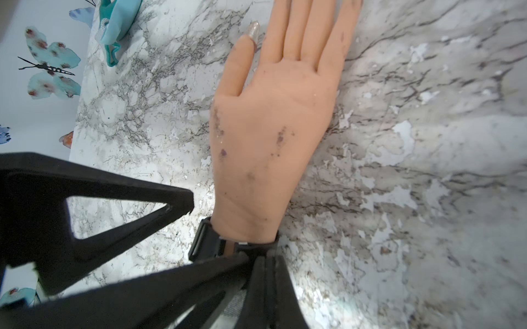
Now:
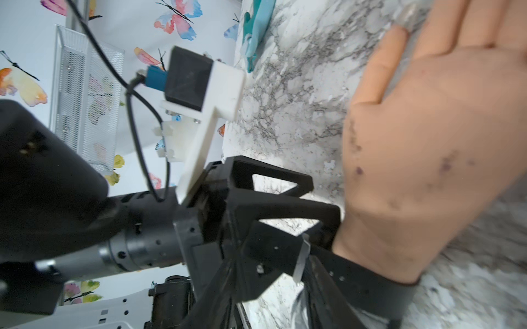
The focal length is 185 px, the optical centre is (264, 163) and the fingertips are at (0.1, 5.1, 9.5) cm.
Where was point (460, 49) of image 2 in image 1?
[284, 60]
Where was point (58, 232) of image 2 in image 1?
out of view
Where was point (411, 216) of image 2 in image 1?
[262, 182]
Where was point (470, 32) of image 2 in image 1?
[288, 48]
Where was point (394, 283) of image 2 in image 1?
[260, 245]
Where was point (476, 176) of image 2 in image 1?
[296, 143]
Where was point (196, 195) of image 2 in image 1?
out of view
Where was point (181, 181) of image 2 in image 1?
out of view
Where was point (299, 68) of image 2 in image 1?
[172, 67]
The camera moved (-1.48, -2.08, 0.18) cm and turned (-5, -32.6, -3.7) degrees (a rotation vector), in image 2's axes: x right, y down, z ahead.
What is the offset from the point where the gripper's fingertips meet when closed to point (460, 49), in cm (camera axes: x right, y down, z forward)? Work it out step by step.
Same point in image 1: (284, 60)
Lens distortion: small, but non-square pixels can throw off triangulation
Estimated depth ≈ 8.9 cm
Right of the camera ≈ 9.5 cm
Down from the camera ≈ -5.2 cm
Offset = (right, down, depth) − fingertips = (9.5, -5.2, 8.9) − (0.1, 5.1, 9.5) = (9.4, -10.3, -0.6) cm
Is that point where the fingertips would close? no
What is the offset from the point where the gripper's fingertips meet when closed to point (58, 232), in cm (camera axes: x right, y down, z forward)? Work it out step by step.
Same point in image 1: out of view, so can't triangulate
Estimated depth ≈ 8.8 cm
Right of the camera ≈ -9.9 cm
Down from the camera ≈ 3.1 cm
Offset = (right, down, depth) − fingertips = (-9.9, 3.1, 8.8) − (0.1, 5.1, 9.5) = (-10.0, -2.0, -0.7) cm
Is that point where the fingertips would close? no
